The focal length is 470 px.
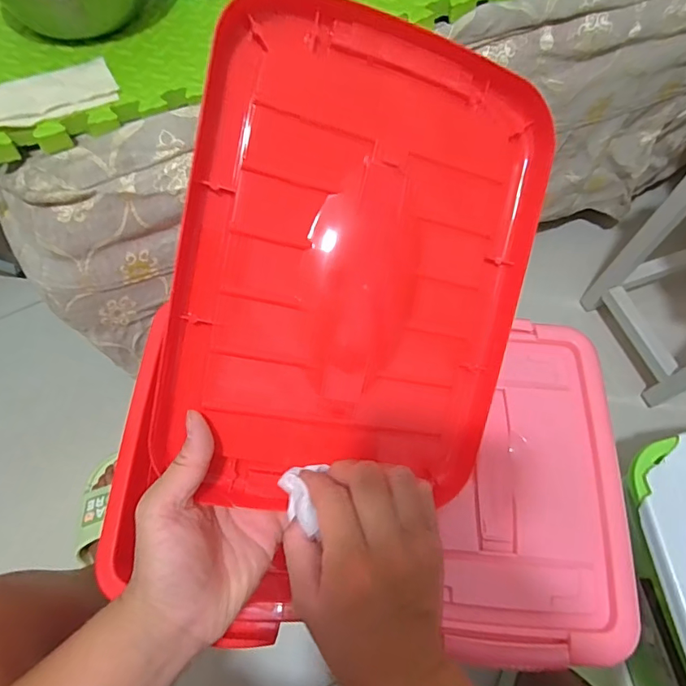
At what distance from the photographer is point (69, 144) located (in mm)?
446

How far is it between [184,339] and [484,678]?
0.66m

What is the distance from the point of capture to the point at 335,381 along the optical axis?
0.29 meters

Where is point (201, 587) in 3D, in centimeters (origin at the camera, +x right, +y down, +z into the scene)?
(-7.4, 12.8, 24.1)

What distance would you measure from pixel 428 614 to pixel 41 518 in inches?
28.77

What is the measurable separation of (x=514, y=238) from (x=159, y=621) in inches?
11.87

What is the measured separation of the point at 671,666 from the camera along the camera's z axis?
1.681ft

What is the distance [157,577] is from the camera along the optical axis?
0.23 metres

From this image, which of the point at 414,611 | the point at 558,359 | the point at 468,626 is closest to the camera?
the point at 414,611

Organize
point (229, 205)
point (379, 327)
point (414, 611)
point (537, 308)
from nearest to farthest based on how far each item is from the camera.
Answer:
1. point (414, 611)
2. point (229, 205)
3. point (379, 327)
4. point (537, 308)

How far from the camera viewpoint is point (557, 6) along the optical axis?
515 millimetres

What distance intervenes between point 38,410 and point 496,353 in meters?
0.82

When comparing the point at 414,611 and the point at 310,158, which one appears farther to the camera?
the point at 310,158

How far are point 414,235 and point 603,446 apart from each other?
235mm

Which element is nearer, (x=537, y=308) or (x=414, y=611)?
(x=414, y=611)

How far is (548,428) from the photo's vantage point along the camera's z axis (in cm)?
37.7

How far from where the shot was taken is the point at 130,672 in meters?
0.22

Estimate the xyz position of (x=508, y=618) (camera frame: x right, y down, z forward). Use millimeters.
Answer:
(116, 193, 324)

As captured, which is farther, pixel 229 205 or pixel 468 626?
pixel 468 626

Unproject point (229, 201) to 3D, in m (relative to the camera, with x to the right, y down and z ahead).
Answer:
(-0.061, -0.076, 0.254)

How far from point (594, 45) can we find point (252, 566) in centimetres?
65.3

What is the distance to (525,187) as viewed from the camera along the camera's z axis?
30.6 centimetres

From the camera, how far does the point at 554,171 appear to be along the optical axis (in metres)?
0.73
